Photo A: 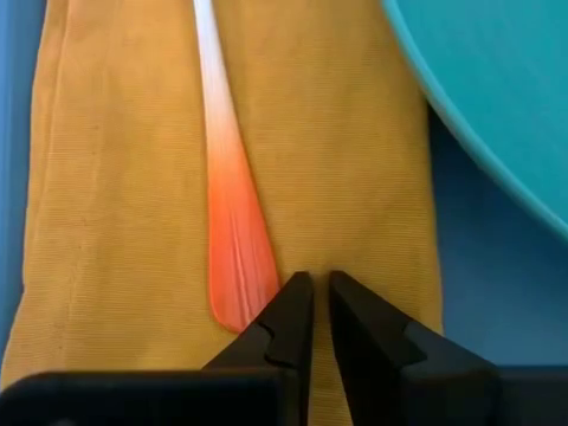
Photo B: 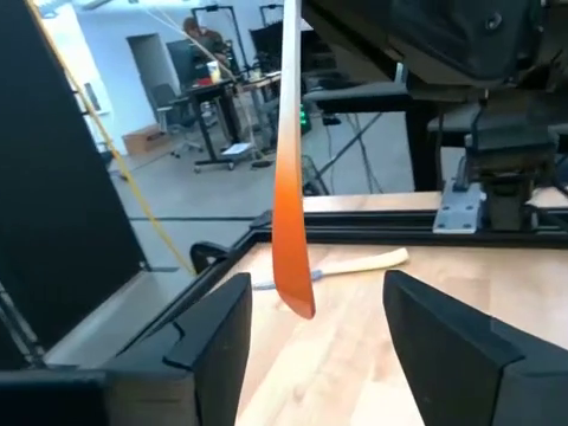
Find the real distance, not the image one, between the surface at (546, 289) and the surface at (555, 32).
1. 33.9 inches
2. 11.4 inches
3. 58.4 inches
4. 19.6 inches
2
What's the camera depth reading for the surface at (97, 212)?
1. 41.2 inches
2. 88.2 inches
2
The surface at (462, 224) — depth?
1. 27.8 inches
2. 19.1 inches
2
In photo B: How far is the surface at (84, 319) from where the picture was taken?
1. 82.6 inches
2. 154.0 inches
1
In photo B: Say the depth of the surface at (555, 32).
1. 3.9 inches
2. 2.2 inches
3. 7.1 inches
3
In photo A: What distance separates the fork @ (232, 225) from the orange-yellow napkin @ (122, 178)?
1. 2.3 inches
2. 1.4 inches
2
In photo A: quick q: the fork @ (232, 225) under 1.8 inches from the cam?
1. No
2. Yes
1
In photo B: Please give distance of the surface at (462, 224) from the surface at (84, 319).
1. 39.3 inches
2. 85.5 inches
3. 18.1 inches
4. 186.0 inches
2
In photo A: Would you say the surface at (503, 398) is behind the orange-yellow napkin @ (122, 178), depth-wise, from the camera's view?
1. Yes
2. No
2
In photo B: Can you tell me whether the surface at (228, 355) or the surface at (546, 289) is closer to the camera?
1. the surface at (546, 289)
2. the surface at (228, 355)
2
